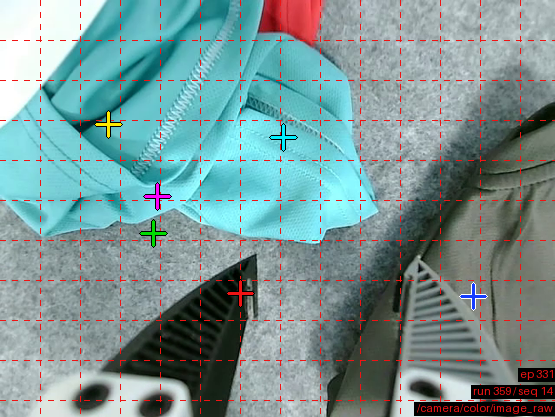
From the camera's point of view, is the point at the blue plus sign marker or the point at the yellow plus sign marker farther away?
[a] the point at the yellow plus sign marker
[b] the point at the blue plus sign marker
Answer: b
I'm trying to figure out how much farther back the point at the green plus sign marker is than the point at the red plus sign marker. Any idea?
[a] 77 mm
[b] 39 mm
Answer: a
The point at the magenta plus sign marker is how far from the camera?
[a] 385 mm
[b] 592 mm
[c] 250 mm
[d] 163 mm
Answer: d
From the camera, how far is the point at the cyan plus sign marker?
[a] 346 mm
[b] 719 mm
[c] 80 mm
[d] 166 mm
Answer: d
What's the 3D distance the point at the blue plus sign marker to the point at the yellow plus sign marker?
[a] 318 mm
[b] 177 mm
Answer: b
